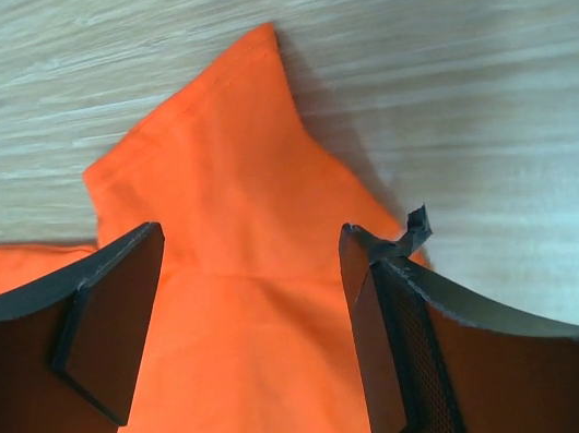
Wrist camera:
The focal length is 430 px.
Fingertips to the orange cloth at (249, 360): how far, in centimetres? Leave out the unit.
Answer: 12.2
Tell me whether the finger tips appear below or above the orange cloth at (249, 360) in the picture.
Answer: above
